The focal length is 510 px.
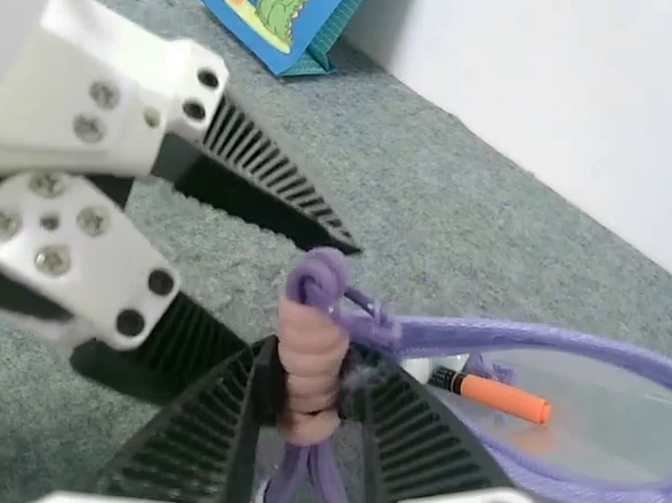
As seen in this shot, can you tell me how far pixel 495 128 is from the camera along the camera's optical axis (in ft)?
1.793

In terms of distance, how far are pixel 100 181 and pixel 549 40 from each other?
1.551 ft

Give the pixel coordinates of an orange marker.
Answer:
(495, 395)

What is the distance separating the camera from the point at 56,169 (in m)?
0.103

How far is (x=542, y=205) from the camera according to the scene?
499mm

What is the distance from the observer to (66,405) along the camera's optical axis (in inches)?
10.70

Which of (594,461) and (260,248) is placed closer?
(594,461)

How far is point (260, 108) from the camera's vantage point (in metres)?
0.506

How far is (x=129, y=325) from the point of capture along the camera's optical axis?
11.1cm

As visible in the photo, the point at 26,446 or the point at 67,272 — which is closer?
the point at 67,272

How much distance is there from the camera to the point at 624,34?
1.401 ft

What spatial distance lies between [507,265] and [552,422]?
138 millimetres

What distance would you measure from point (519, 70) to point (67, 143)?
0.491 meters

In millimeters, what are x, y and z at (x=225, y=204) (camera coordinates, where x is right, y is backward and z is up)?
(-31, -144, 13)

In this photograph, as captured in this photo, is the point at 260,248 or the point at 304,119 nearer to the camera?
the point at 260,248

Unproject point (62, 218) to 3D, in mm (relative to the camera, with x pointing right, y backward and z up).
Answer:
(-54, -102, 6)

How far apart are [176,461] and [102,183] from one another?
0.062 metres

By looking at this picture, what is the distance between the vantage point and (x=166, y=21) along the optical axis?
1.917ft
